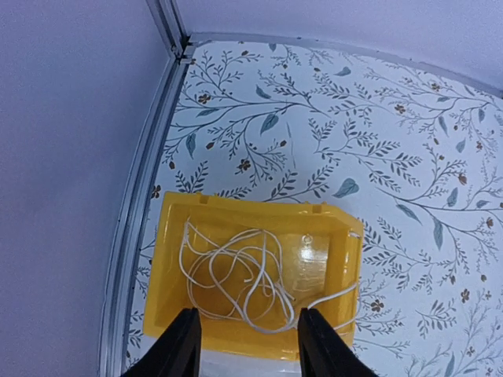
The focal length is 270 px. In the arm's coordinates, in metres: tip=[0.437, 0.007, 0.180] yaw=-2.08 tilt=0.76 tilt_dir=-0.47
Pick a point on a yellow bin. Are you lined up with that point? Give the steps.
Yellow bin: pixel (320, 239)
Where the gripper would land if lowered vertically: (257, 289)
Offset right in the picture ≈ 0.065 m
Offset up in the picture ≈ 0.049 m
Picture right, in the arm's axes = (cos(yaw), sin(yaw)) = (cos(-2.08), sin(-2.08)) = (-0.487, -0.873)
Picture up, in the arm's axes = (-sin(yaw), cos(yaw)) = (0.873, -0.487)
Move = offset right × picture right + offset up × picture up = 0.065 × (-0.487, -0.873) + 0.049 × (0.873, -0.487) = (0.011, -0.081) m
Goal = tip + move = (0.437, 0.007) + (0.011, -0.081) = (0.448, -0.074) m
Distance to move = √(0.011² + (-0.081)²) = 0.082 m
Lined up (within 0.02 m)? 0.082 ≥ 0.02, so no
